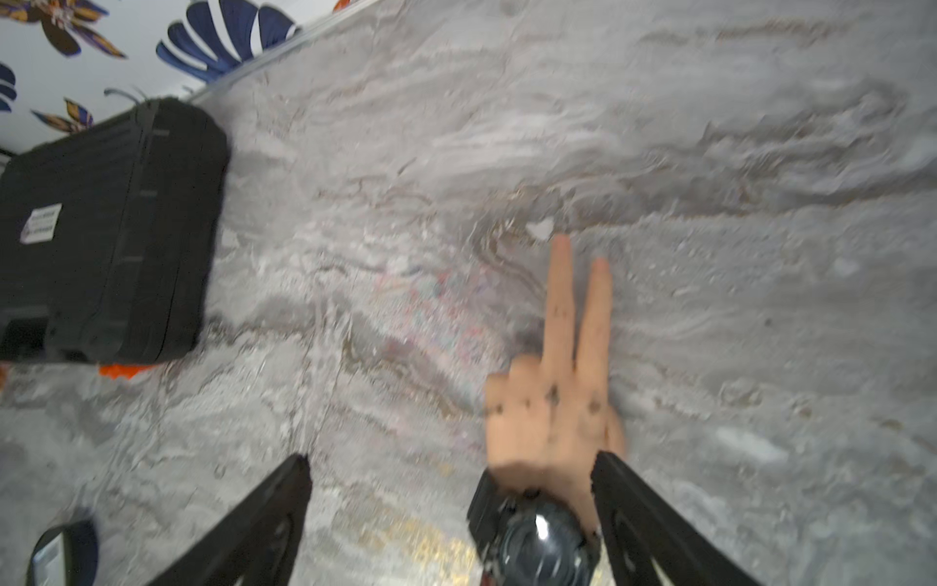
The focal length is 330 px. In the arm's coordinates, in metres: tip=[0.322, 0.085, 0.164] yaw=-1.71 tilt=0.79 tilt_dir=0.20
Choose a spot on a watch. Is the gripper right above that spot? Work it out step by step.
Watch: at (537, 537)
Going straight down, the gripper lands at: (513, 430)
Offset right in the picture ≈ 0.012 m
Offset up in the picture ≈ -0.044 m
Picture right, in the arm's axes = (cos(yaw), sin(yaw)) = (cos(-1.71), sin(-1.71)) = (-0.139, -0.990)
Picture up, in the arm's axes = (-sin(yaw), cos(yaw)) = (0.990, -0.139)
Move = offset right · picture right + offset up · picture up = 0.012 · (-0.139, -0.990) + (-0.044) · (0.990, -0.139) = (-0.045, -0.006) m
Goal = tip + move = (0.322, 0.085) + (-0.045, -0.006) = (0.277, 0.079) m
Length of the move = √((-0.045)² + (-0.006)²) = 0.045 m
Lined up (within 0.02 m)? 0.045 ≥ 0.02, so no
